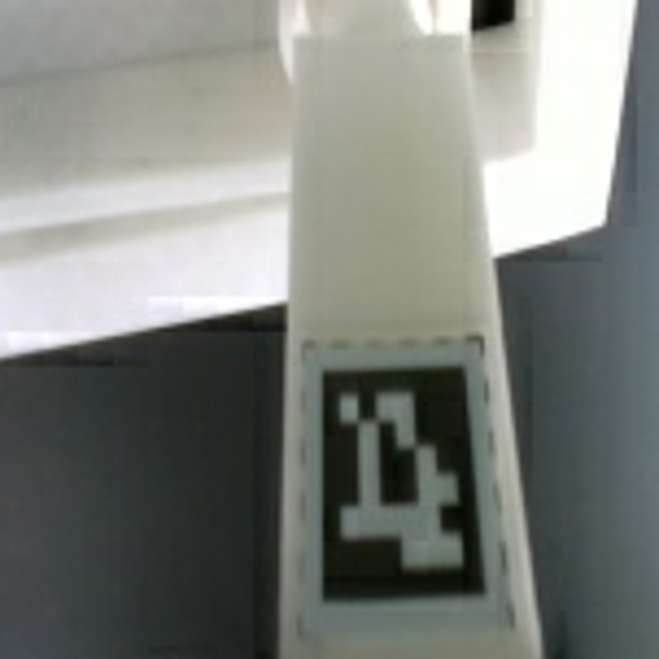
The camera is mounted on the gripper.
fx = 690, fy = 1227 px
Input: How far from the spot at (172, 630) is the spot at (604, 643)? Use inches. Format: JSON
Output: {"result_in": 8.8}
Input: which one is more distant the spot at (2, 582) or the spot at (552, 89)
Format: JSON
Output: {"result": "spot at (2, 582)"}
Input: Judging from the image, how far is the spot at (246, 617) from the spot at (543, 255)? Use inches. Format: JSON
Output: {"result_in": 7.1}
Input: If you measured straight from the spot at (2, 582) to the spot at (552, 89) with a ruler, what would you get? Use inches. Format: JSON
Output: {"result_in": 10.6}
Input: Camera distance of the spot at (246, 617)? Use inches. Format: JSON
Output: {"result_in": 13.2}
